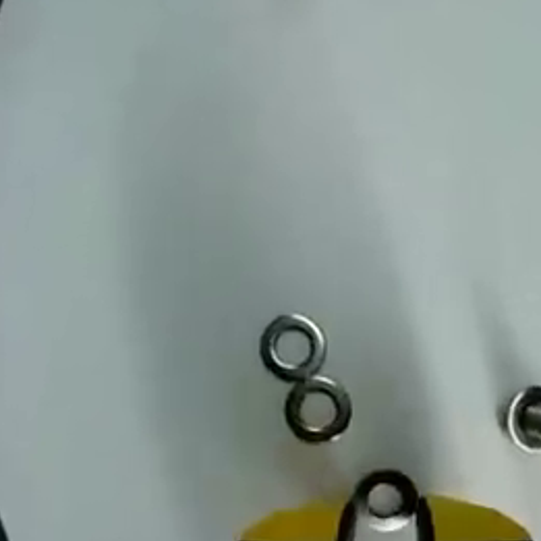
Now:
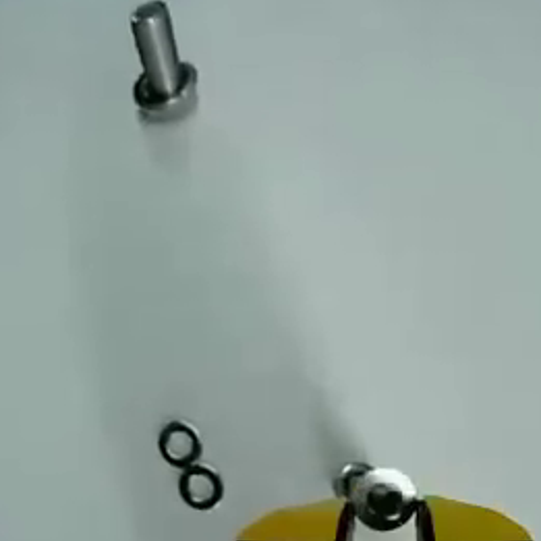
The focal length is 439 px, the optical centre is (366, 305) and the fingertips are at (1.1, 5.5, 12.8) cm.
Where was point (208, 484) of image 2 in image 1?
[329, 406]
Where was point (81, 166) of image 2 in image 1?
[177, 13]
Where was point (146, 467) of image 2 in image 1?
[209, 399]
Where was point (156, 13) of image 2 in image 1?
out of view
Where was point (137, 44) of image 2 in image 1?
out of view
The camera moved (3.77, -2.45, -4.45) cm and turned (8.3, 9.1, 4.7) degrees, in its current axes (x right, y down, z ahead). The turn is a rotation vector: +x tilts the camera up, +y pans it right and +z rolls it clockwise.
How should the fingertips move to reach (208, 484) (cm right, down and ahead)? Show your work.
In image 1: (329, 406)
Lens distortion: too large to triangulate
Estimated depth ≈ 16.2 cm
Right of the camera ≈ -6.5 cm
Down from the camera ≈ 7.4 cm
From the fingertips = (right, down, depth) − fingertips = (-6.5, 7.4, 16.2) − (1.1, 5.5, 12.8) = (-7.6, 1.9, 3.4) cm
Between the fingers? no
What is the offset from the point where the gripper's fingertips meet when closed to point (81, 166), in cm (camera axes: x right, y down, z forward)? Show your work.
In image 1: (177, 13)
Lens distortion: too large to triangulate
Estimated depth ≈ 19.2 cm
Right of the camera ≈ -15.4 cm
Down from the camera ≈ -7.5 cm
From the fingertips = (right, down, depth) − fingertips = (-15.4, -7.5, 19.2) − (1.1, 5.5, 12.8) = (-16.5, -13.0, 6.4) cm
Between the fingers? no
